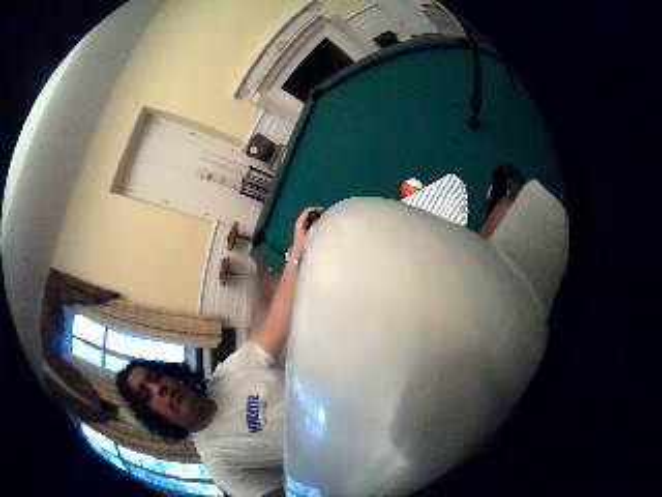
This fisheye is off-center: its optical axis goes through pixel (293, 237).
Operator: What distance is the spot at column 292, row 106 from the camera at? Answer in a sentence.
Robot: That's 2.34 metres.
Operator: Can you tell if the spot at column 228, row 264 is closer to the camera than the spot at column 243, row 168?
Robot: Yep.
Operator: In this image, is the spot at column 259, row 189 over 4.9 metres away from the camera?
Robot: Nope.
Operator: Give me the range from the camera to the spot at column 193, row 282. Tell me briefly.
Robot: Approximately 2.27 metres.
